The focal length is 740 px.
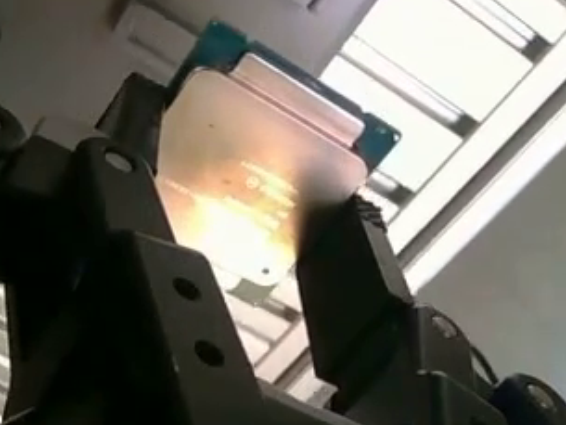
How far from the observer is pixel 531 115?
0.307m

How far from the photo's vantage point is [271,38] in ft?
0.876

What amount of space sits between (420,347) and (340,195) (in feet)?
0.149

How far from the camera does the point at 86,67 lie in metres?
0.268

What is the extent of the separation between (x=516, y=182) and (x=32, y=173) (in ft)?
0.830

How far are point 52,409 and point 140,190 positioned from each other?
0.125 feet

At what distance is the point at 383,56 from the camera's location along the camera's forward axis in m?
0.285

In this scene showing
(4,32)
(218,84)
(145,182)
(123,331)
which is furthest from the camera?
(4,32)

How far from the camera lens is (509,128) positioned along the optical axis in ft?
1.002

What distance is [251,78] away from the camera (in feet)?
0.440

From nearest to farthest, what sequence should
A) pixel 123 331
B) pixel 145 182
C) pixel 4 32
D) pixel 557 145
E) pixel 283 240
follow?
pixel 123 331 → pixel 145 182 → pixel 283 240 → pixel 4 32 → pixel 557 145

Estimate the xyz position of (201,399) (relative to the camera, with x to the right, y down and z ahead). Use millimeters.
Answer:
(-8, 18, 71)

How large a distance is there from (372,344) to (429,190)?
199mm

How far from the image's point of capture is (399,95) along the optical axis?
29.5cm

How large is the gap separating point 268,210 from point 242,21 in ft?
0.437

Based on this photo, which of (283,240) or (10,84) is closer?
(283,240)

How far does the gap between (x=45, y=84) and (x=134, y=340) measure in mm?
215

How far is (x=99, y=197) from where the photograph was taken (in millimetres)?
97

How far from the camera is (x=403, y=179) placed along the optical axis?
31.5 centimetres

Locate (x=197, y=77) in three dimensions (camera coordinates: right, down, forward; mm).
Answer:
(-16, -25, 133)

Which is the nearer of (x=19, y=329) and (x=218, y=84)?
(x=19, y=329)

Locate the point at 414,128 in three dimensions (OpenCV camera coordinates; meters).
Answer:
(0.053, -0.034, 0.303)

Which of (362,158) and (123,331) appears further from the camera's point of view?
(362,158)
